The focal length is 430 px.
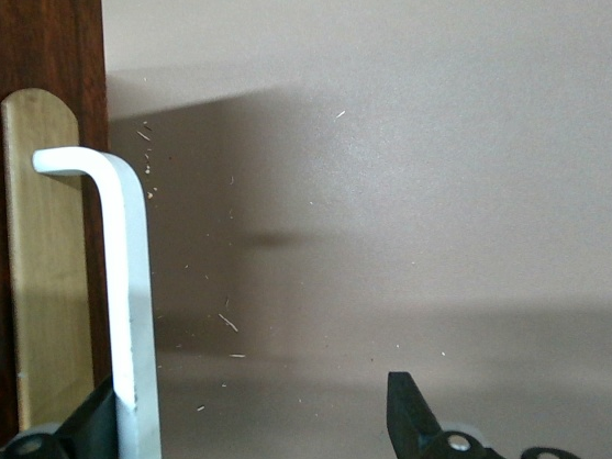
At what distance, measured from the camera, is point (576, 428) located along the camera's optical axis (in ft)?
0.739

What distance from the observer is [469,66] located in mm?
233

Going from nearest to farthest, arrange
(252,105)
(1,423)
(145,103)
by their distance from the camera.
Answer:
(1,423)
(252,105)
(145,103)

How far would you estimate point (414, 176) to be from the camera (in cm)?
24.4

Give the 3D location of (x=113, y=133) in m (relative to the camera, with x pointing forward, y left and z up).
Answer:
(0.301, 0.139, 0.069)

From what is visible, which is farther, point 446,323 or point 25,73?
point 446,323

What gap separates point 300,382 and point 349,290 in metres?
0.068

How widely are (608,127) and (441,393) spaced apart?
0.540 ft

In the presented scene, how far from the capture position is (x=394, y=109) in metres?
0.245

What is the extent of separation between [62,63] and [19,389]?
0.111 metres

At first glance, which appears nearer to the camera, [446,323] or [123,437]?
[123,437]

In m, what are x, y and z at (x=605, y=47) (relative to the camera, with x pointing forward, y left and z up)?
(0.214, -0.149, 0.090)

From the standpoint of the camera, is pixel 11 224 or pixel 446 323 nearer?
pixel 11 224

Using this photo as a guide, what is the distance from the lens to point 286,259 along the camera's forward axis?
0.268 metres

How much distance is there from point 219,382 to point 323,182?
0.150 metres

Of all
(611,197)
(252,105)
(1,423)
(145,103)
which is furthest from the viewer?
(145,103)

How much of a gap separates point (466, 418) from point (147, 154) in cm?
26.1

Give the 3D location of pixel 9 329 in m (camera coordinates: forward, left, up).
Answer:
(0.126, 0.090, -0.031)

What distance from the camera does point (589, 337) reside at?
22.2 cm

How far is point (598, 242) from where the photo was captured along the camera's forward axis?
0.718 feet

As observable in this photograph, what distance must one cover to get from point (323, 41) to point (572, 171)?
156mm

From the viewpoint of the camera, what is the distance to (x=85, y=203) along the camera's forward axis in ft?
0.494

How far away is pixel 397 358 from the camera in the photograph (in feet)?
0.822
